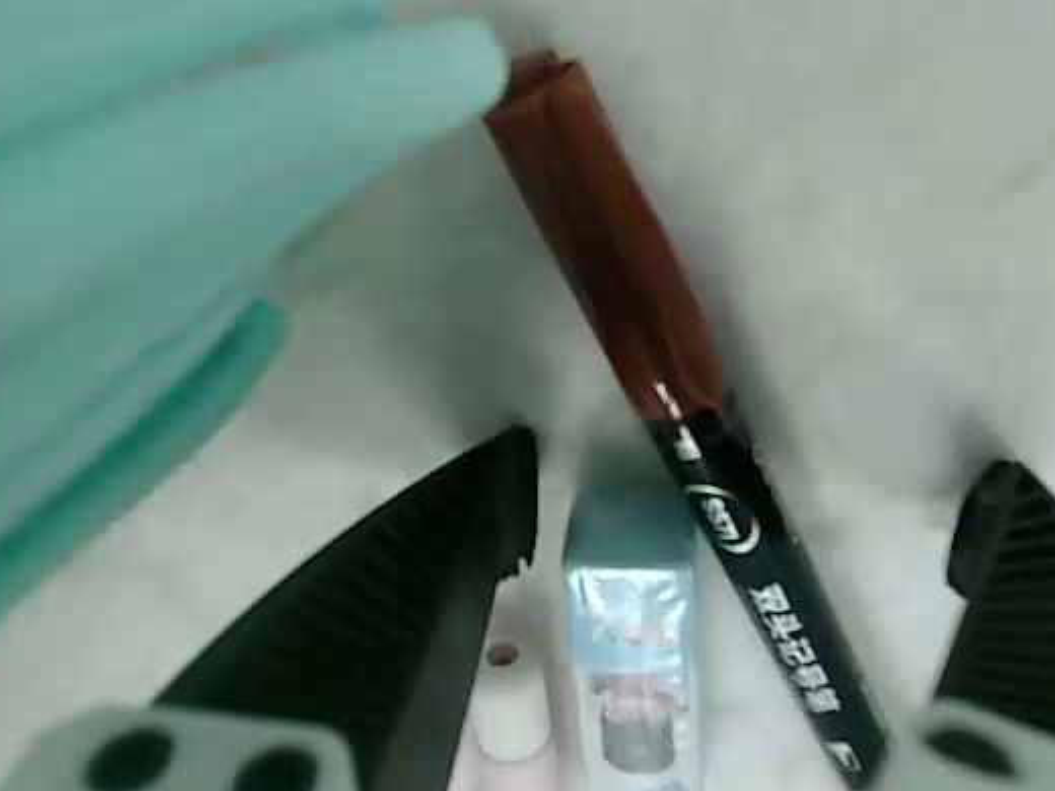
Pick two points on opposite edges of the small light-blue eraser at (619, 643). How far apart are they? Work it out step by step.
Actual size: about 1.8 cm
Edges: (568, 644), (694, 642)
Size in pixels = sqrt((694 - 568)^2 + (644 - 642)^2) = 126 px
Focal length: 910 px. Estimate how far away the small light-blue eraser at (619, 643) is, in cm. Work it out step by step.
Distance from the camera = focal length * actual size / size in pixels = 910 * 1.8 / 126 = 13.0 cm
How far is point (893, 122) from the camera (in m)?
0.103
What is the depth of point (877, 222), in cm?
10.8
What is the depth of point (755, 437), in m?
0.124
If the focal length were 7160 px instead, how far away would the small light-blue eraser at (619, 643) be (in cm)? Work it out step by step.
Distance from the camera = focal length * actual size / size in pixels = 7160 * 1.8 / 126 = 102.3 cm
